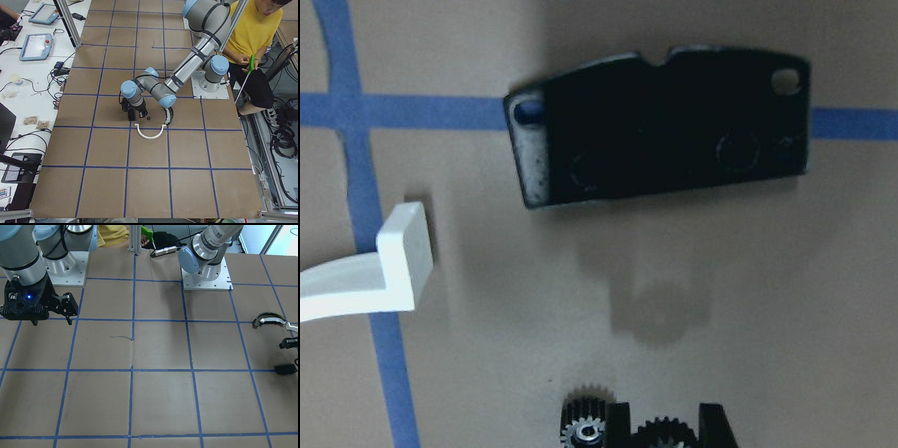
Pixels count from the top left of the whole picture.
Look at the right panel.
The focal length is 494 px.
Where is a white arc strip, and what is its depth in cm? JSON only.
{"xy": [357, 282], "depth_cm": 14.6}
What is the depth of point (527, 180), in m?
0.148
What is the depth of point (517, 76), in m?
0.146
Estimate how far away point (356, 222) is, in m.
0.159
